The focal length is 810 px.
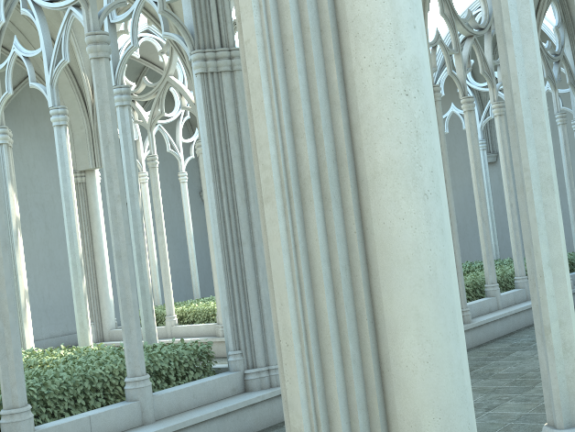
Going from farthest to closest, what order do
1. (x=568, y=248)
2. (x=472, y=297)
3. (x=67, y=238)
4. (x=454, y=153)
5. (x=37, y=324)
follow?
(x=454, y=153) > (x=568, y=248) > (x=37, y=324) > (x=472, y=297) > (x=67, y=238)

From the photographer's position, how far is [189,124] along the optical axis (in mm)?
26539

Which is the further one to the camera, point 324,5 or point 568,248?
point 568,248

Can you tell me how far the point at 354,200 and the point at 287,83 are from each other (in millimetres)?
389

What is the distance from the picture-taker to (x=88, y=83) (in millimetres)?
17406

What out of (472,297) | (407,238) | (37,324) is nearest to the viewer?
(407,238)

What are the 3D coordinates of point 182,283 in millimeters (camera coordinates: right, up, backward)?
(-3271, -2120, -25516)

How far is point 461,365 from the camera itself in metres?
2.33

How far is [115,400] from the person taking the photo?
7.94 meters

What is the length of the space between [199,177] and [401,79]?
967 inches

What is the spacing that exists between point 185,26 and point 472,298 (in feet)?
24.8

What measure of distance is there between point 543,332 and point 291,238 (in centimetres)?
199

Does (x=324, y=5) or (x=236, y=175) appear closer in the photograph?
(x=324, y=5)

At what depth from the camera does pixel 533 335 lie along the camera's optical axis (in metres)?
12.7

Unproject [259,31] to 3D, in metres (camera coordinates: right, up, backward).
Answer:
(-0.08, 0.52, -2.32)

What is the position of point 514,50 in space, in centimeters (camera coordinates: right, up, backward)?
(108, 78, -382)

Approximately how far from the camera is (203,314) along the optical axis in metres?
16.3

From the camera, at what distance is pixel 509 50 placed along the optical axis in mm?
3839

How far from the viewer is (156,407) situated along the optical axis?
7717 millimetres

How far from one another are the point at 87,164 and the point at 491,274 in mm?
8849

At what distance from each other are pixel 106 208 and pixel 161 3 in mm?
15597

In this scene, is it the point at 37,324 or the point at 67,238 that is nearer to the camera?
the point at 67,238

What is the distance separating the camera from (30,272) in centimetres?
2142
